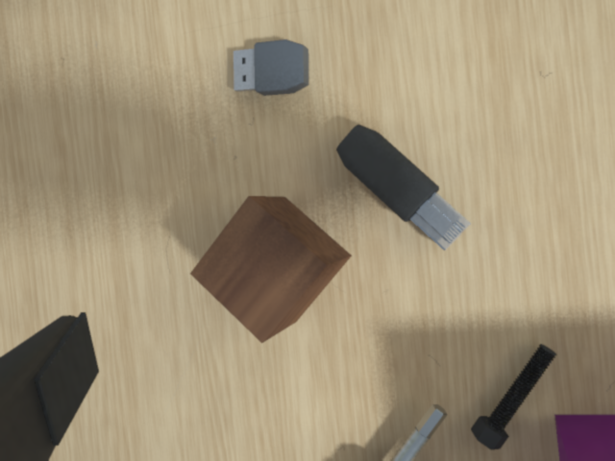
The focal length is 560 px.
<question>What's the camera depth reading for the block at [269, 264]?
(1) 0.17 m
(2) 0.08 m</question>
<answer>(1) 0.17 m</answer>
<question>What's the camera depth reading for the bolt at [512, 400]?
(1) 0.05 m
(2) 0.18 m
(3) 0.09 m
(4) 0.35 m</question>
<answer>(2) 0.18 m</answer>
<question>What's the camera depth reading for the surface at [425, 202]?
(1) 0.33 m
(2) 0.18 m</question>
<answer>(2) 0.18 m</answer>
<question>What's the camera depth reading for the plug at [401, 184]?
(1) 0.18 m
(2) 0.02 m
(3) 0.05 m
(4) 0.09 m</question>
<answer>(1) 0.18 m</answer>
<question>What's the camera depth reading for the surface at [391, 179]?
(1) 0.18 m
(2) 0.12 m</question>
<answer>(1) 0.18 m</answer>
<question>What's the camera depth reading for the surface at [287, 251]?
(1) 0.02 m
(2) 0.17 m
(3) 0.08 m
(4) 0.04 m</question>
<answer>(2) 0.17 m</answer>
